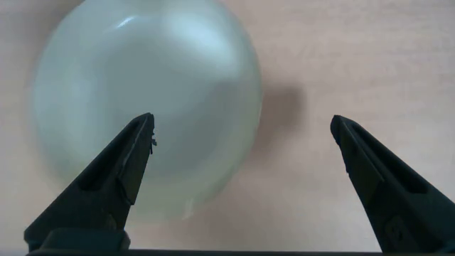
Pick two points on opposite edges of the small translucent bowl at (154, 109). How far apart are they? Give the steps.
True size ≈ 19.0 cm
Opposite edges: (31, 109), (260, 109)
Apparent size = 260 - 31 = 229 px
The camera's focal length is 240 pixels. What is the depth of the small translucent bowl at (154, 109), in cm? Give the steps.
Depth = focal length · true size / apparent size = 240 · 19.0 / 229 = 19.9 cm
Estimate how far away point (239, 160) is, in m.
0.178
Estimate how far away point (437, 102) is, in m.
0.173
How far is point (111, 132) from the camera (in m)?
0.189
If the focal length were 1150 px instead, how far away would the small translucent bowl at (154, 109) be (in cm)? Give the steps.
Depth = focal length · true size / apparent size = 1150 · 19.0 / 229 = 95.4 cm
